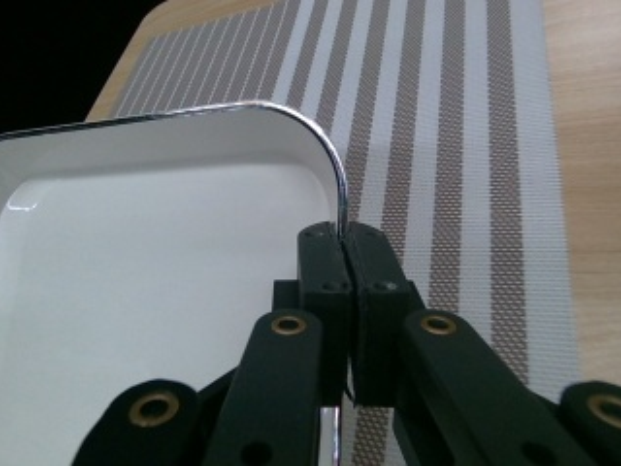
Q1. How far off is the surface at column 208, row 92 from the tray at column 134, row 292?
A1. Approximately 7.1 inches

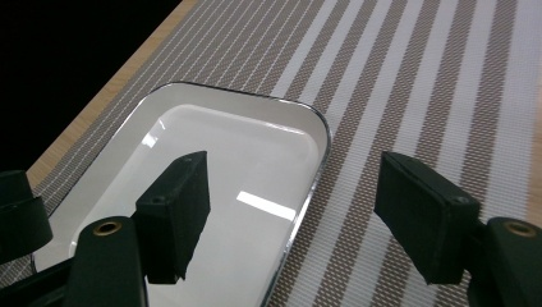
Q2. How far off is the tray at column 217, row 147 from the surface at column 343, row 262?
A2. Approximately 4.1 inches

